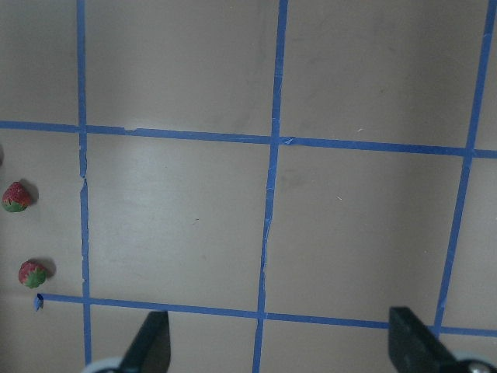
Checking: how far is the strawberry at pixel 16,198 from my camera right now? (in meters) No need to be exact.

0.46m

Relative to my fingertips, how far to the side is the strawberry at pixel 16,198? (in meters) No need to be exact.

left: 0.31m

